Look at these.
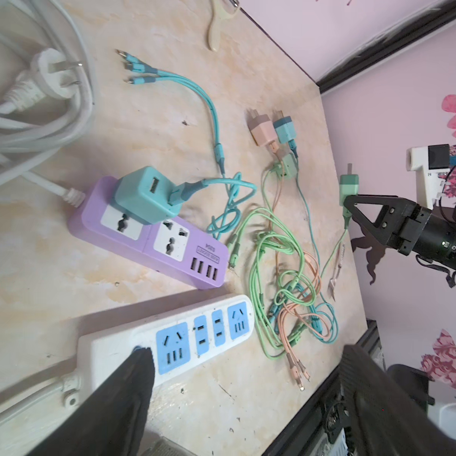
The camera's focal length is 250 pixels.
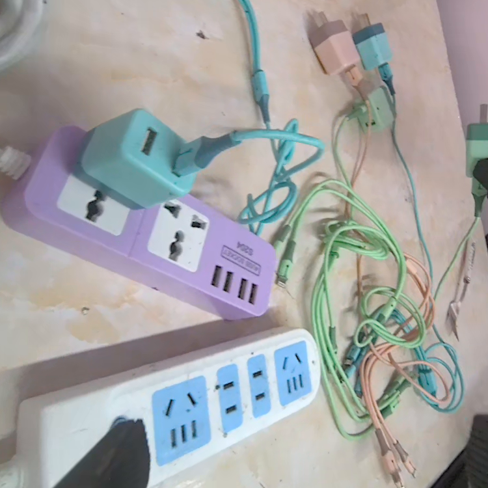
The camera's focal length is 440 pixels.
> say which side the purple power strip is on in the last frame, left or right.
Left
